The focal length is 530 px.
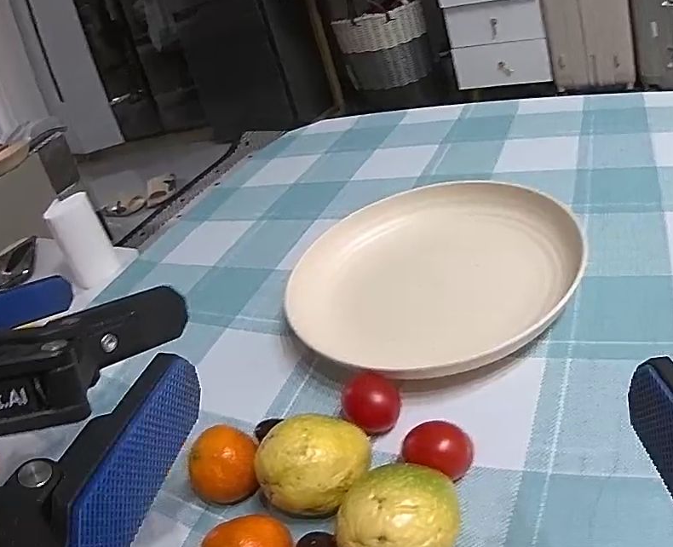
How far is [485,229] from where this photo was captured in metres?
0.380

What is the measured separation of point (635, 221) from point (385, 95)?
5.715 feet

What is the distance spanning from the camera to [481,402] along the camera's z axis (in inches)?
10.37

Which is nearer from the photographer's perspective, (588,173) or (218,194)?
(588,173)

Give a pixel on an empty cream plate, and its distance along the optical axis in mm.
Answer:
[437,281], 353 mm

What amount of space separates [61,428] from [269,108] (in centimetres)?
206.8

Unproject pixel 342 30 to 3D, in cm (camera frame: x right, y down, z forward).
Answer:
(0.5, -94.5, 189.4)

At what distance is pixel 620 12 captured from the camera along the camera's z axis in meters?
1.358

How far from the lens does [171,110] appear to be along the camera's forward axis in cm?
270.7

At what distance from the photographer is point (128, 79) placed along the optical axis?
2697mm

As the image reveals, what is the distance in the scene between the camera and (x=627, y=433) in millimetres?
215

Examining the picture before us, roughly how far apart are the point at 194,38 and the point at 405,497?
7.865ft

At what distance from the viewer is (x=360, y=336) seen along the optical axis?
33.3 cm

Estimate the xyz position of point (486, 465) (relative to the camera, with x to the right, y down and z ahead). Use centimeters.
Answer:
(6.9, 9.4, 23.2)

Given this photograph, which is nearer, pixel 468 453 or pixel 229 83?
pixel 468 453

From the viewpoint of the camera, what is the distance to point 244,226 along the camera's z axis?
20.68 inches

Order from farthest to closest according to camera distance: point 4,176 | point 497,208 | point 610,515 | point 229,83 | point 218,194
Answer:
point 229,83 → point 4,176 → point 218,194 → point 497,208 → point 610,515

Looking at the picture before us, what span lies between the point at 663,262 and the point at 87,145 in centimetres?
351.4
